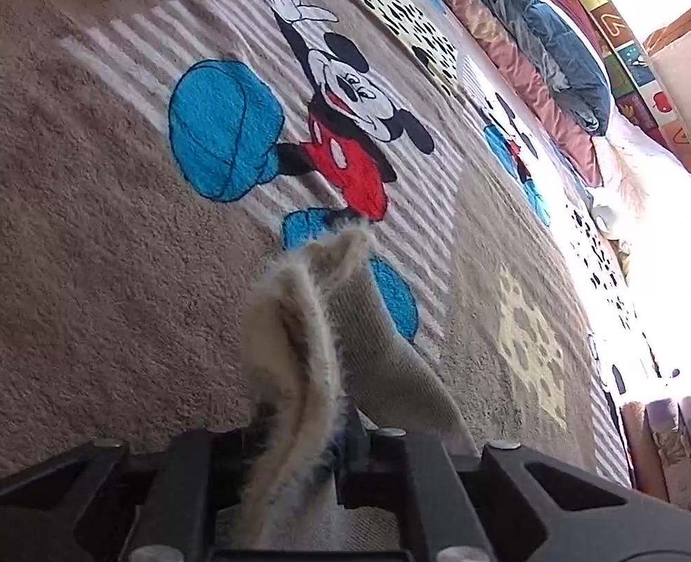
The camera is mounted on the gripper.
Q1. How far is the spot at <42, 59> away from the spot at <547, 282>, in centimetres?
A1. Roughly 58.9 centimetres in a straight line.

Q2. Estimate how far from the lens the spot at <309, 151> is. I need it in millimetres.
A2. Approximately 349 millimetres.

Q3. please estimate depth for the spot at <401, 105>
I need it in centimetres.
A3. 52.9 centimetres or so.

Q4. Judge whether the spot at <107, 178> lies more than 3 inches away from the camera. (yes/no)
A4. Yes

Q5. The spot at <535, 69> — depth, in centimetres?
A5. I'd say 122.5 centimetres.

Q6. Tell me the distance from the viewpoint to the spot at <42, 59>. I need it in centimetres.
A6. The spot at <42, 59> sits about 21.2 centimetres away.

